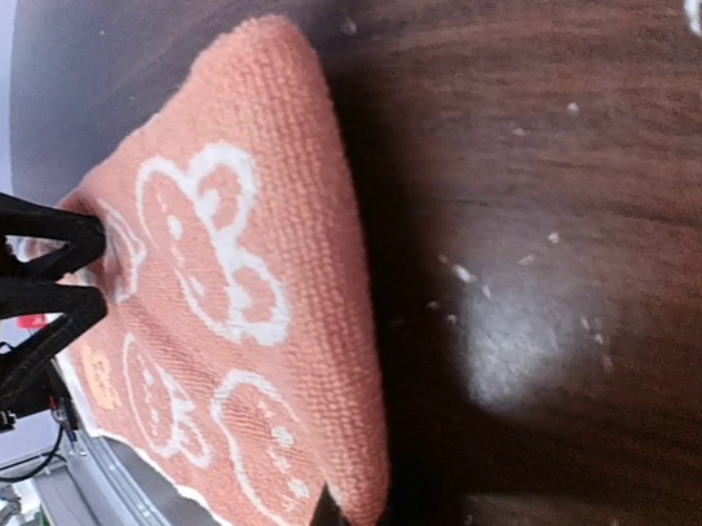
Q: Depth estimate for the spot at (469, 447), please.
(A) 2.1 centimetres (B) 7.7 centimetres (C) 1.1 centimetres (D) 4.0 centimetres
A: B
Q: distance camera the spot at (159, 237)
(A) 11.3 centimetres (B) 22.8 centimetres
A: A
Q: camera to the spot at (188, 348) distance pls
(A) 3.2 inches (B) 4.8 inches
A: B
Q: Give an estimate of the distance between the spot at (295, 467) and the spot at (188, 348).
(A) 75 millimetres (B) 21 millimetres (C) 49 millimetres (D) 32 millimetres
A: C
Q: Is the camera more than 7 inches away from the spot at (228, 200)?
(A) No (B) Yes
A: A
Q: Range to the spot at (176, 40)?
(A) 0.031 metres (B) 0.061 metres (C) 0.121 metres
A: C
